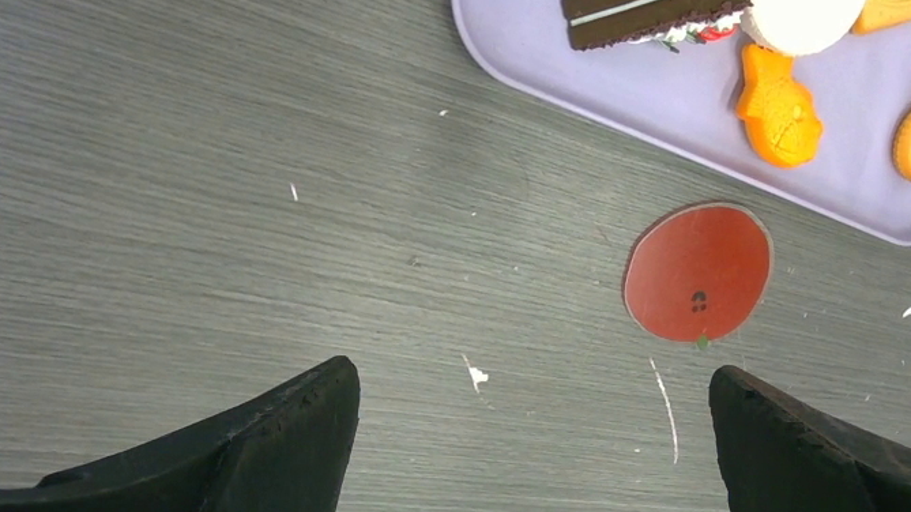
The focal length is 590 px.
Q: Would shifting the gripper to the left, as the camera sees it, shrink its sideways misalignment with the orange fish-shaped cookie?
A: No.
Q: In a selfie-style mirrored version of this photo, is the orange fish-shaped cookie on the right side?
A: No.
